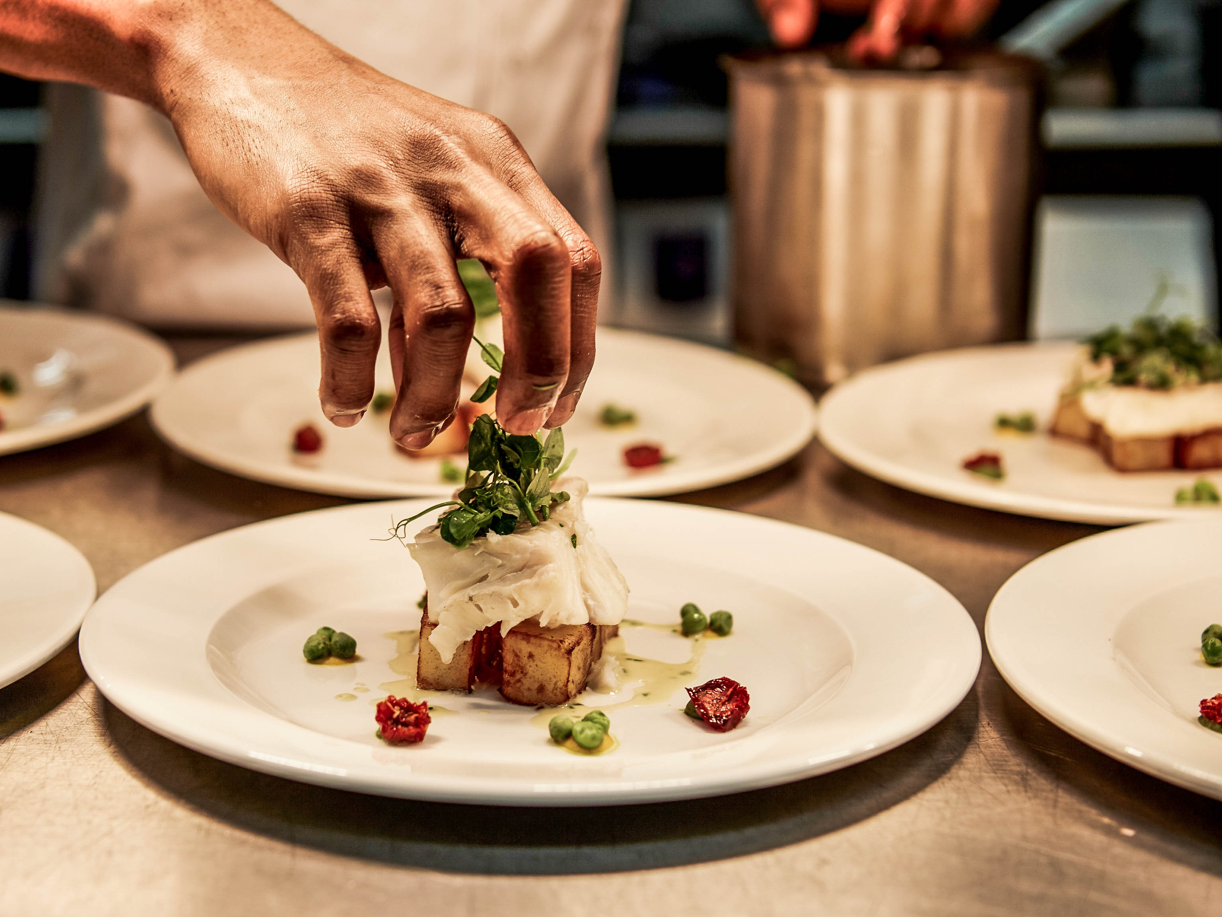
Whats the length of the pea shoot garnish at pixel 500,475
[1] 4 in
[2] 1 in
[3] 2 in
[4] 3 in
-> 4
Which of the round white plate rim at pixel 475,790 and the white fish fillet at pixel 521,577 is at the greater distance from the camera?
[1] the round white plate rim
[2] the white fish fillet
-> 2
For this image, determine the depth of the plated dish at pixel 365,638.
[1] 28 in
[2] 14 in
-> 1
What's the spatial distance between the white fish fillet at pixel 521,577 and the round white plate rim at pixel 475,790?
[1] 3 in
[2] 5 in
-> 2
